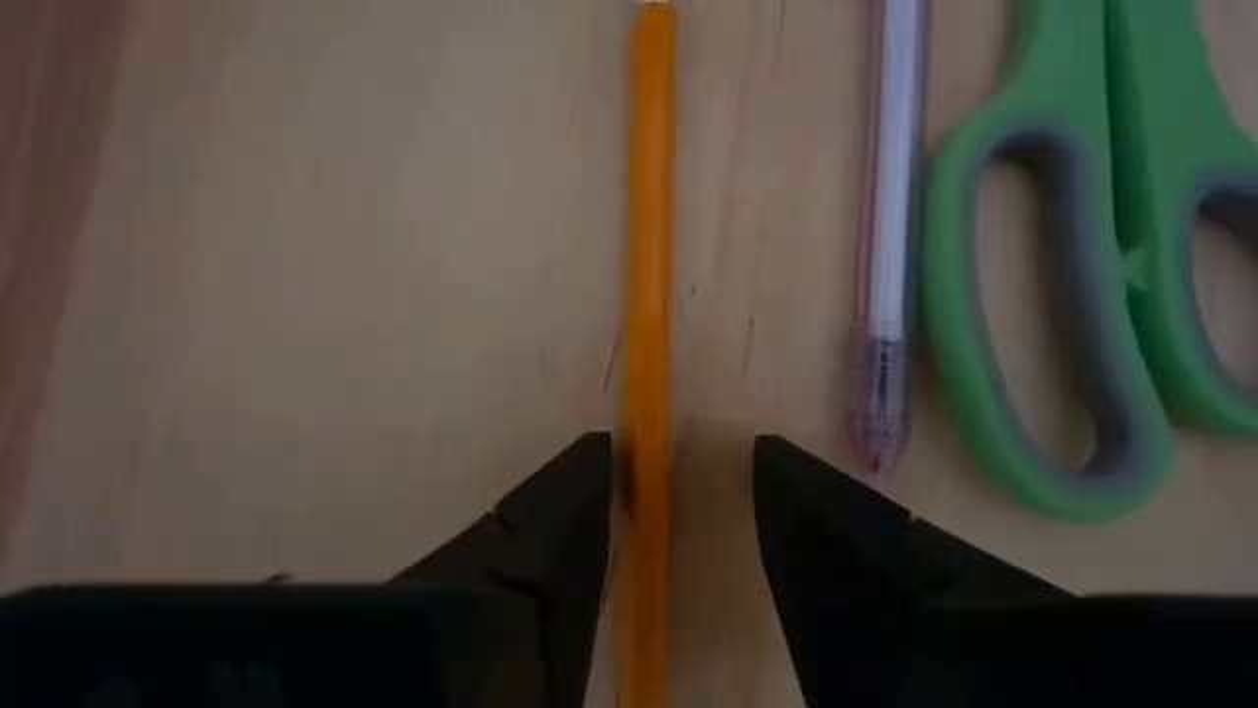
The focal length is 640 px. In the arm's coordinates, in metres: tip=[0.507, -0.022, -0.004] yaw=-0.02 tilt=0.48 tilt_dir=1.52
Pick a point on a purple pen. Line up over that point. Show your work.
Purple pen: pixel (895, 197)
Spot straight below the gripper: (689, 471)
Gap right in the image ≈ 0.037 m
Gap up in the image ≈ 0.049 m
Image right, in the arm's axes = (cos(yaw), sin(yaw)) = (cos(-0.02), sin(-0.02)) = (1.000, -0.020)
Image up, in the arm's axes = (-sin(yaw), cos(yaw)) = (0.020, 1.000)
Move = gap right * image right + gap up * image up = 0.037 * (1.000, -0.020) + 0.049 * (0.020, 1.000) = (0.038, 0.048) m
New position = tip + move = (0.507, -0.022) + (0.038, 0.048) = (0.545, 0.026) m
Distance to move = sqrt(0.038^2 + 0.048^2) = 0.061 m
Lined up to begin with (within 0.02 m)? 0.061 >= 0.02, so no
